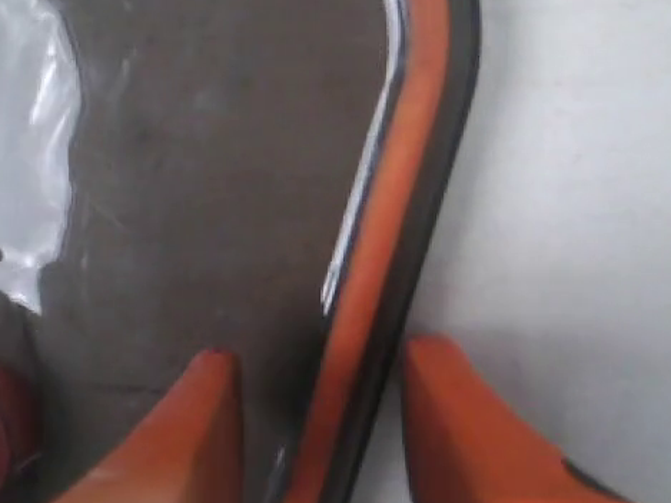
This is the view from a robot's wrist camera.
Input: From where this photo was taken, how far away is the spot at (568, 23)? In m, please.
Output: 0.120m.
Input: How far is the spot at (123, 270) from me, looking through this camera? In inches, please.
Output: 5.4in.
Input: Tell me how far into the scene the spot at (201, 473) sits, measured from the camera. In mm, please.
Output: 88mm.
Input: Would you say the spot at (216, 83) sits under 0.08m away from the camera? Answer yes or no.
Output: No.
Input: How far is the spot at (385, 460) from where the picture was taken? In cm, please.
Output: 13.9cm.
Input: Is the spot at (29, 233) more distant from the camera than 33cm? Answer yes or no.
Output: No.
